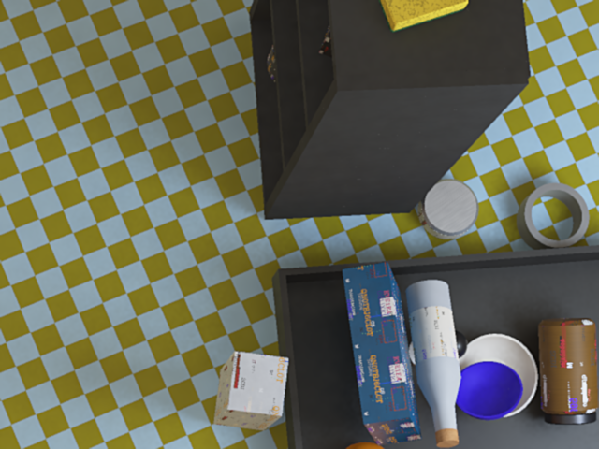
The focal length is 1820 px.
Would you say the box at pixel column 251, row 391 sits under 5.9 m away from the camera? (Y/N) Y
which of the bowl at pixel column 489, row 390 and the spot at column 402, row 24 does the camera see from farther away the bowl at pixel column 489, row 390
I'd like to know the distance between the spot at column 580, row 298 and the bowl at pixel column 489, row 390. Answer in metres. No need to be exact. 0.2 m
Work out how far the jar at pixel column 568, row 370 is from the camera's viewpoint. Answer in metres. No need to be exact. 2.6 m
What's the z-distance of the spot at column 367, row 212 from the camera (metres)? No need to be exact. 2.6 m
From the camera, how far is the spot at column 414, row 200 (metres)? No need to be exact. 2.6 m
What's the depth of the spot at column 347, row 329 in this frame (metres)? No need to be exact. 2.6 m
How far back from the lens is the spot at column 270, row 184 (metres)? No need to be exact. 2.6 m
